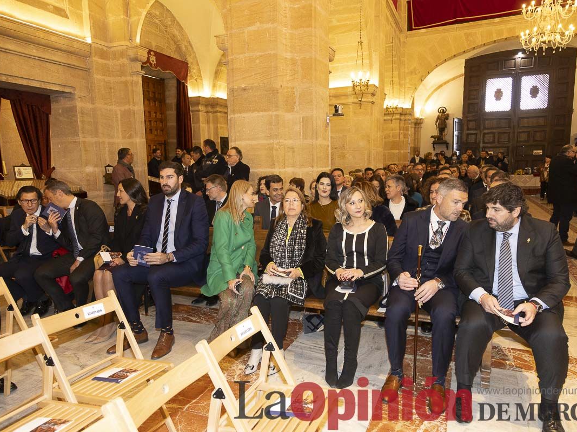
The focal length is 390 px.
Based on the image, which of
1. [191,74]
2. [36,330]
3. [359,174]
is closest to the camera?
[36,330]

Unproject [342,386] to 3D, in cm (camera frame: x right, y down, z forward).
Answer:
(38, 120, 273)

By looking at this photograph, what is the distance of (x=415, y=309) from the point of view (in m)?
2.90

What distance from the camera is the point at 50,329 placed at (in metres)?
2.08

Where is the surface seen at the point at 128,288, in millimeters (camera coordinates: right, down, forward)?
(-1426, 646, 3506)

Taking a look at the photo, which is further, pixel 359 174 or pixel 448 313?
pixel 359 174

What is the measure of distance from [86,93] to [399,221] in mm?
6922

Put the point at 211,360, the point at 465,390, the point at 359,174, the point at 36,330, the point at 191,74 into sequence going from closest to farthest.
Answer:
1. the point at 211,360
2. the point at 36,330
3. the point at 465,390
4. the point at 359,174
5. the point at 191,74

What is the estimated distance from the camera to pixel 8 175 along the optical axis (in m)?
8.35

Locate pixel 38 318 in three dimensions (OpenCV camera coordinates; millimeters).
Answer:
(-1258, 518, 1974)

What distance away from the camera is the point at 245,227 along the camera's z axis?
3427 millimetres

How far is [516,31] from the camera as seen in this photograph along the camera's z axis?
13181mm

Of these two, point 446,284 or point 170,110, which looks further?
point 170,110

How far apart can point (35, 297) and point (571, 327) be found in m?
5.18

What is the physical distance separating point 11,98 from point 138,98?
2.31 m

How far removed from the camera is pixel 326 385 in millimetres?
2754

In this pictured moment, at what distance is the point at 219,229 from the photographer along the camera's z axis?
10.9 feet

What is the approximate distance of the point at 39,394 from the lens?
2.12 metres

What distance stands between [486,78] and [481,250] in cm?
1884

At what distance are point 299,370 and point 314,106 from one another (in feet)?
13.2

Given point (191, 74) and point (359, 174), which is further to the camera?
point (191, 74)

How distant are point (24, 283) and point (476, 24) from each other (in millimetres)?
15231

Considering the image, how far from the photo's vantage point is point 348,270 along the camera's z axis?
2948 millimetres
